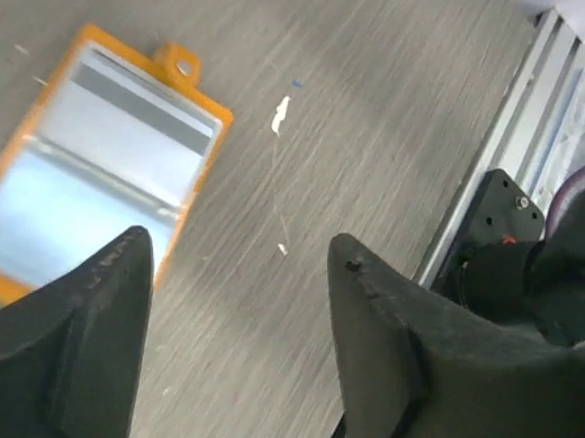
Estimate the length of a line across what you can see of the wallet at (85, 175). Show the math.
Actual span ≈ 10.4 cm
Edge pixels: (14, 132), (180, 232)
Apparent span = √((180 − 14)² + (232 − 132)²) = 194 px
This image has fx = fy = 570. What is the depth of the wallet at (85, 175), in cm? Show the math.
Depth = focal length × actual span / apparent span = 570 × 10.4 / 194 = 30.6 cm
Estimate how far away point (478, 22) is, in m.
0.498
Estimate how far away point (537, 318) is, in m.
0.341
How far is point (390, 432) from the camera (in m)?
0.088
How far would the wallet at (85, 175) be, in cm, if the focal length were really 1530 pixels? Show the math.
Depth = focal length × actual span / apparent span = 1530 × 10.4 / 194 = 82.0 cm
